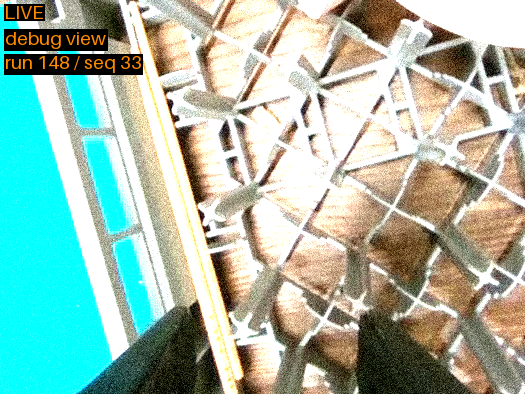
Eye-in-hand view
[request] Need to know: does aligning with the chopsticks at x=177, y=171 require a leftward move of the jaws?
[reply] Yes
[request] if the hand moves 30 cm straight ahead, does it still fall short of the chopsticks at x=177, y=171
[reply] No
